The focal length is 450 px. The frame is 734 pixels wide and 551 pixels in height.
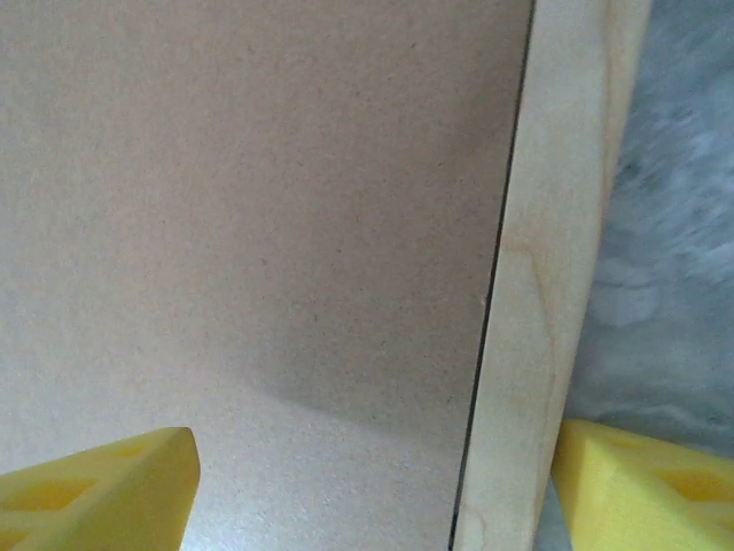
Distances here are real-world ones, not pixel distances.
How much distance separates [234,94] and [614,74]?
8.4 cm

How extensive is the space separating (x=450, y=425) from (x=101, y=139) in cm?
12.6

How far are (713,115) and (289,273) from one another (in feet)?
0.296

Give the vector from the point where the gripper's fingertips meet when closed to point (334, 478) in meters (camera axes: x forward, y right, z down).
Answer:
(0.027, -0.010, 0.019)

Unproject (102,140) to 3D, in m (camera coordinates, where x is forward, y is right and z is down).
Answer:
(0.131, -0.079, -0.040)

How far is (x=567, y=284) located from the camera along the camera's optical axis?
7.6 cm

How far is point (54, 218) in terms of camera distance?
14.5 centimetres

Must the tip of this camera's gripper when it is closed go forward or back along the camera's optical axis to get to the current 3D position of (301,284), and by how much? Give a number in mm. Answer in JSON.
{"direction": "forward", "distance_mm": 20}

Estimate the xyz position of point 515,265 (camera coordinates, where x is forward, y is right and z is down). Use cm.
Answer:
(7.9, 2.6, -0.2)

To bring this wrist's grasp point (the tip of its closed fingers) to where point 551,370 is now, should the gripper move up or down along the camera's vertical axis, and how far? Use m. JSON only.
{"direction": "up", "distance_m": 0.019}

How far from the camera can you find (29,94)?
14.0 centimetres

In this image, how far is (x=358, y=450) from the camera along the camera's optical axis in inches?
4.55

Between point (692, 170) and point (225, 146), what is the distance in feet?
0.330

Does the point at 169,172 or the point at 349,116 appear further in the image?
the point at 169,172

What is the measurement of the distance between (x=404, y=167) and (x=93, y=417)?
0.141 metres

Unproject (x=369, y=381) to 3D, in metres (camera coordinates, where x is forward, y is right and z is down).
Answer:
(0.111, 0.000, 0.026)

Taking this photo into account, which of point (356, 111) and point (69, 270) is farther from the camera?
point (69, 270)

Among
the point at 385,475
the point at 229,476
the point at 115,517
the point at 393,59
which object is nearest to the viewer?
the point at 115,517

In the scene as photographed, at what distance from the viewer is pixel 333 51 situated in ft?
0.322

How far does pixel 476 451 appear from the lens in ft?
0.288

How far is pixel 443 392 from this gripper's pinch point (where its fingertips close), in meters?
0.021

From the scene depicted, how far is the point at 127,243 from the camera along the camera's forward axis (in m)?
0.134

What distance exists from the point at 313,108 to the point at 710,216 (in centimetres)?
8.1

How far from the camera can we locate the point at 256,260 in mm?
117

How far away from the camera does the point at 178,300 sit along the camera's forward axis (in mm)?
130

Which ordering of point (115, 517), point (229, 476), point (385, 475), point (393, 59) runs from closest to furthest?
point (115, 517) < point (393, 59) < point (385, 475) < point (229, 476)

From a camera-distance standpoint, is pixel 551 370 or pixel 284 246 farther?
pixel 284 246
